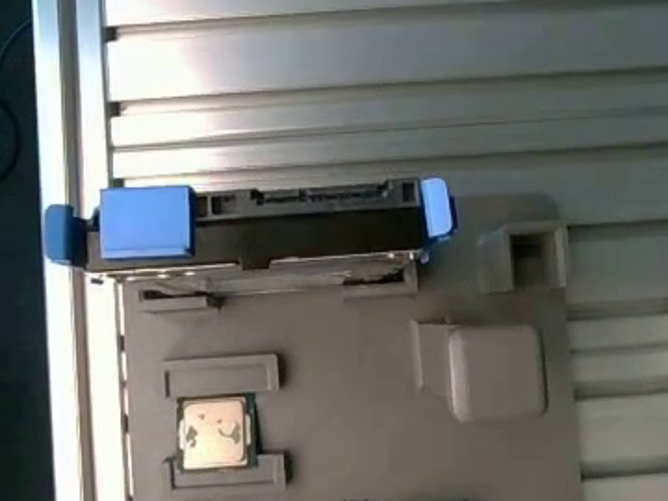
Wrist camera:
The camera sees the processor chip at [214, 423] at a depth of 35 centimetres.
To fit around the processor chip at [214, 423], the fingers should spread 3 centimetres.
